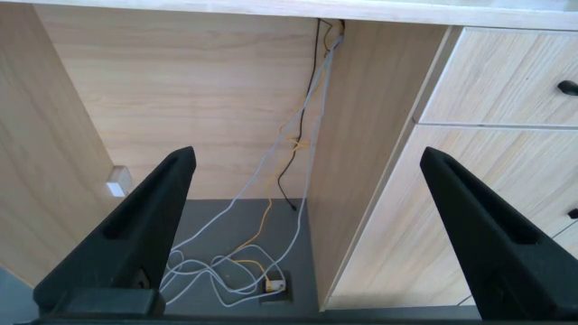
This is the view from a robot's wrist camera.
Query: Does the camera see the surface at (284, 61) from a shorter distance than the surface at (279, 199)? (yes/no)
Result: Yes.
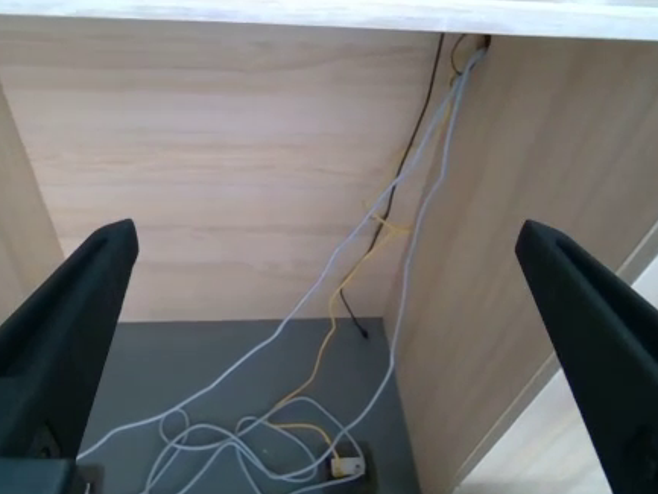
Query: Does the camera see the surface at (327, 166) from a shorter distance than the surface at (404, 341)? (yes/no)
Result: Yes.
